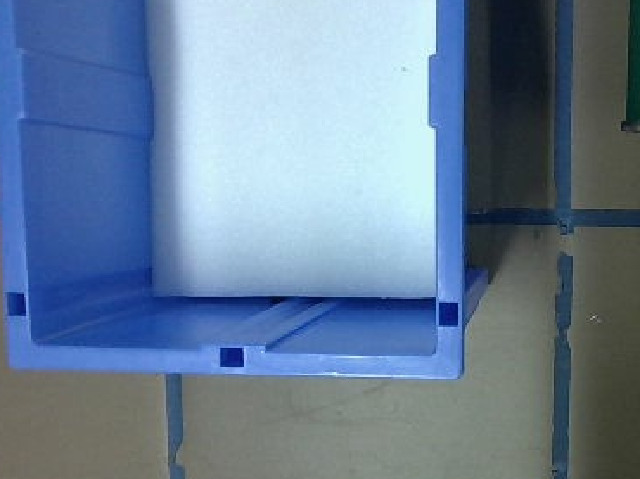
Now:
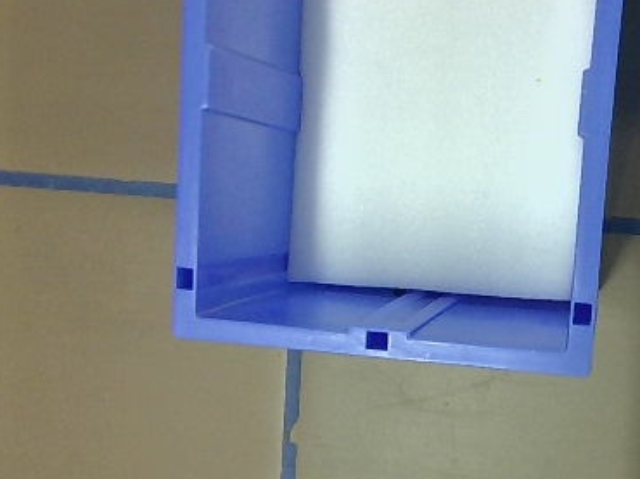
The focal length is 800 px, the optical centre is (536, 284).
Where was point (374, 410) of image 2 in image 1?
[264, 426]
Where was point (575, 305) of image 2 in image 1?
[440, 305]
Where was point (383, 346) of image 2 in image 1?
[238, 362]
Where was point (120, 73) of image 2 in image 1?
out of view
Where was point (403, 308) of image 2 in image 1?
[271, 319]
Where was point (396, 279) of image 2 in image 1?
[270, 287]
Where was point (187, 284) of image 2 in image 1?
[19, 310]
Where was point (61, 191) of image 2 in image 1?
out of view
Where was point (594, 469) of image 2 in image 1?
[497, 469]
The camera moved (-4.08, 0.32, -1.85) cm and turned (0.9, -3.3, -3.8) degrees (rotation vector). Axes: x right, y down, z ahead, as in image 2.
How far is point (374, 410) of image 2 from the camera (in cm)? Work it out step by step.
Match in image 1: (264, 426)
Lens distortion: small
Corrected for the turn = (264, 426) rotated by (-0.9, 3.3, 3.8) degrees = (305, 420)
Disparity in x = 305 - 374 = -69 px
Pixels from centre = 305 - 536 = -231 px
Depth = (focal length · move right - pixels from centre · move ahead) / disparity = (800 · (-4.08) - (-231) · (-1.85)) / (-69) = (-3264 - 427.35) / (-69) = -3691.35 / (-69) = 53.5 cm
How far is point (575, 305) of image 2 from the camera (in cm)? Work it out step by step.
Match in image 1: (440, 305)
Lens distortion: small
Corrected for the turn = (440, 305) rotated by (-0.9, 3.3, 3.8) degrees = (485, 313)
Disparity in x = 485 - 575 = -90 px
Pixels from centre = 485 - 536 = -51 px
Depth = (focal length · move right - pixels from centre · move ahead) / disparity = (800 · (-4.08) - (-51) · (-1.85)) / (-90) = (-3264 - 94.35) / (-90) = -3358.35 / (-90) = 37.3 cm
